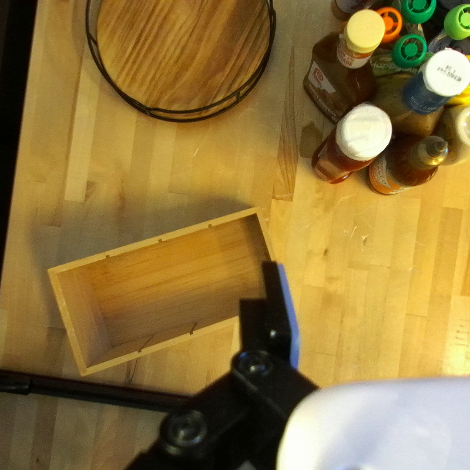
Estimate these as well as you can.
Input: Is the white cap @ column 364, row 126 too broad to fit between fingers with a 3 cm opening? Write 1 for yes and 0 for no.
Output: 1
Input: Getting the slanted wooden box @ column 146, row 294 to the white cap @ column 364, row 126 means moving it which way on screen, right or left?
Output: Right.
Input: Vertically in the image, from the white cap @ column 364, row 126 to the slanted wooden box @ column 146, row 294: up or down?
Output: Down.
